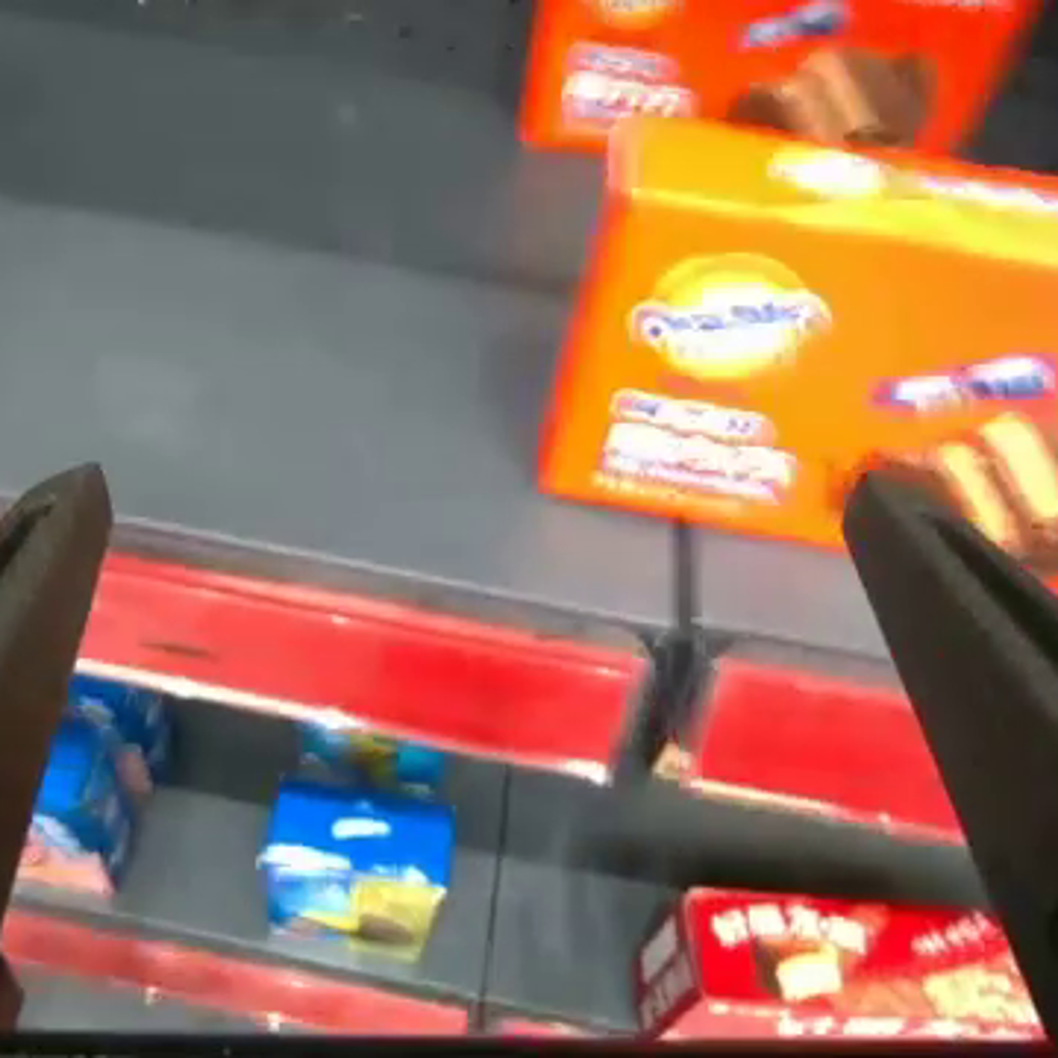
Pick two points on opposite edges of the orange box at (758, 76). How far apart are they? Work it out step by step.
Actual size ≈ 19.0 cm
Endpoints: (527, 76), (997, 76)
Apparent size = 997 - 527 = 470 px
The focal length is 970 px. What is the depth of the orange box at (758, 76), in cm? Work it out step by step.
Depth = focal length * actual size / apparent size = 970 * 19.0 / 470 = 39.2 cm
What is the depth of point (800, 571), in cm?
27.4
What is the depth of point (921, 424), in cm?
24.2
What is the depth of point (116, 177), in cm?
37.7
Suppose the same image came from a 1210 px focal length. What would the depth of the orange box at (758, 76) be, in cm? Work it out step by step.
Depth = focal length * actual size / apparent size = 1210 * 19.0 / 470 = 48.9 cm
